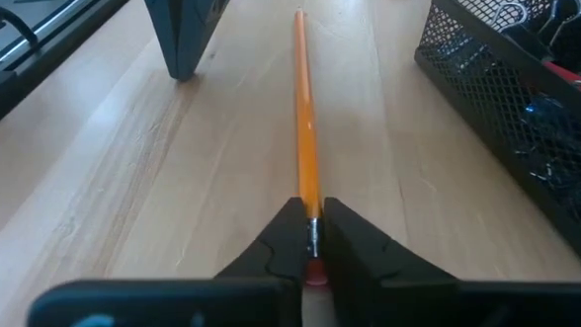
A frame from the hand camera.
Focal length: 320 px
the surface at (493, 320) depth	4 centimeters
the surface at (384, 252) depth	7 centimeters
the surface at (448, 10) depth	16 centimeters
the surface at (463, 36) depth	15 centimeters
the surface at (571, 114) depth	11 centimeters
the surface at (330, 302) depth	10 centimeters
